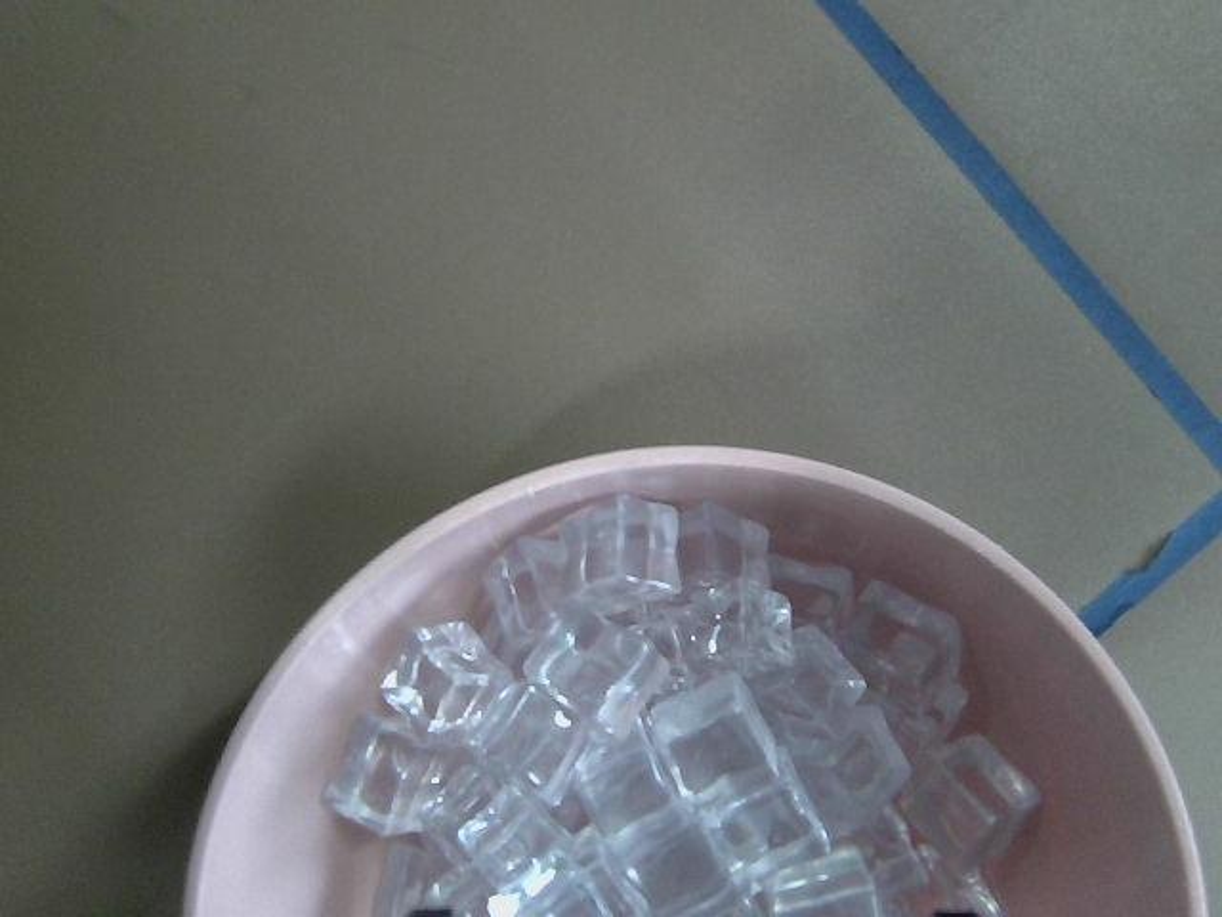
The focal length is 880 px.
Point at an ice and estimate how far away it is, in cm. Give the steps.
Pixel: (443, 682)
Edges: (408, 722), (478, 634)
Apparent size = sqrt((478 - 408)^2 + (722 - 634)^2) = 112 px
Real size: about 2.7 cm
Depth = focal length * real size / apparent size = 880 * 2.7 / 112 = 21.2 cm
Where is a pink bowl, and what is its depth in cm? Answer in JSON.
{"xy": [1110, 851], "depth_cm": 19.3}
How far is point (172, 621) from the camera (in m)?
0.267
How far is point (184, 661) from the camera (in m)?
0.267
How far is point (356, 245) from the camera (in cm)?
27.0
